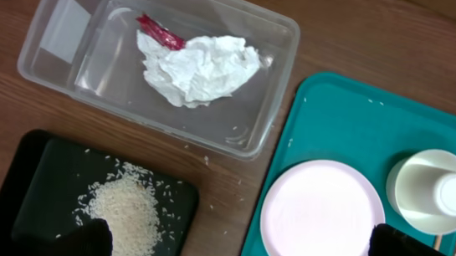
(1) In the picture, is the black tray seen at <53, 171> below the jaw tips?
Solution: no
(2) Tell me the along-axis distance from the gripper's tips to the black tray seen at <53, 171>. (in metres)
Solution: 0.28 metres
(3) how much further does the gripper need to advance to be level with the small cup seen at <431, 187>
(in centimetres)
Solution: 21 centimetres
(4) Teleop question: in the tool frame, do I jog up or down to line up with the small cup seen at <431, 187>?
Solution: down
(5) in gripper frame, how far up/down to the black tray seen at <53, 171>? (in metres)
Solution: 0.16 metres down
